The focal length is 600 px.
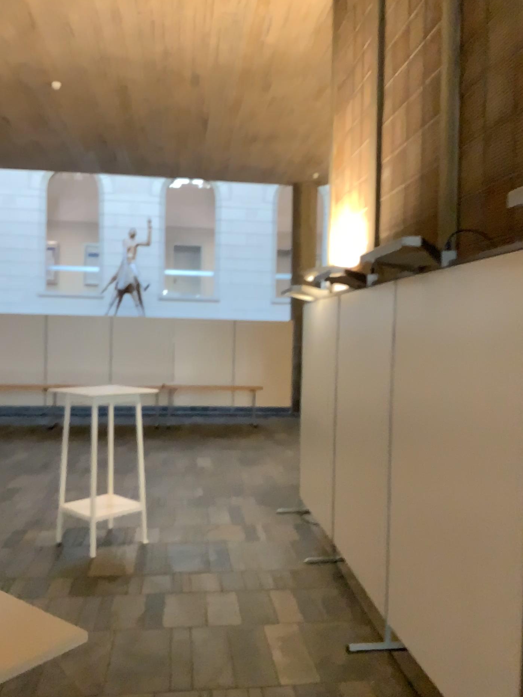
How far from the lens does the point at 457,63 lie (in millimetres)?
3037

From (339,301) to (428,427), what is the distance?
5.72ft

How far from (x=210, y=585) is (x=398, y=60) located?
3535 mm

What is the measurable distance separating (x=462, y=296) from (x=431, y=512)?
37.4 inches

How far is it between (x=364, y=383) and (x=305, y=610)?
137 centimetres

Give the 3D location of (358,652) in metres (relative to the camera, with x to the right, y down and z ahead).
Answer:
(0.50, 1.54, 3.08)

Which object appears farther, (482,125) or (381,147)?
(381,147)

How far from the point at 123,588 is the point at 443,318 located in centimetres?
261

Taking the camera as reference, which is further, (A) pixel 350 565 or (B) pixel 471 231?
(A) pixel 350 565

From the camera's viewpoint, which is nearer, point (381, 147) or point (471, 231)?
point (471, 231)

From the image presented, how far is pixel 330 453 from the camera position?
4.42 meters

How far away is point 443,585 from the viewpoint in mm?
2514

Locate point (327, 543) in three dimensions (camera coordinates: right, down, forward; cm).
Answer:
(50, 146, 455)

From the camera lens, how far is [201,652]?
306 centimetres

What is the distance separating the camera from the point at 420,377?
2.81 m

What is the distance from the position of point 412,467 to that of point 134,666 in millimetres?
1641

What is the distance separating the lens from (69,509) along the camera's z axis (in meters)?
4.62

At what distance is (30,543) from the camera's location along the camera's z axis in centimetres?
442

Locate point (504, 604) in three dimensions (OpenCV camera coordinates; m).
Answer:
(0.83, 0.87, 2.06)

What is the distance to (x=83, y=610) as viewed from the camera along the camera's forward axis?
3.51m

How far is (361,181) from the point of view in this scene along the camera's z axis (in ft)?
15.2
